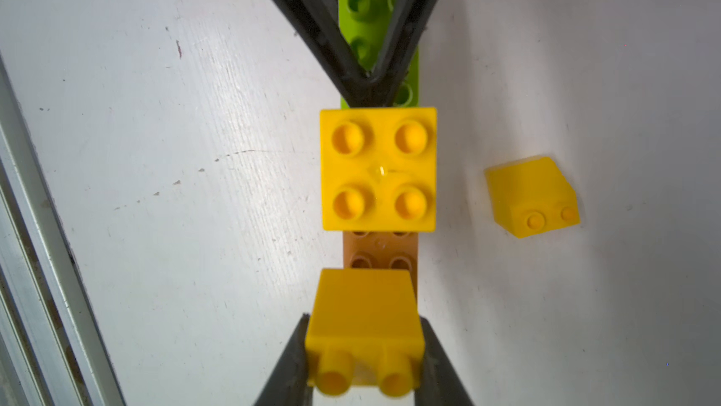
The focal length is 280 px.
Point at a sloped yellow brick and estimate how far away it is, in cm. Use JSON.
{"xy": [365, 301], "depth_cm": 8.5}
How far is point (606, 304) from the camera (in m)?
0.174
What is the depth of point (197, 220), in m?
0.186
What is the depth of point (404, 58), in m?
0.087
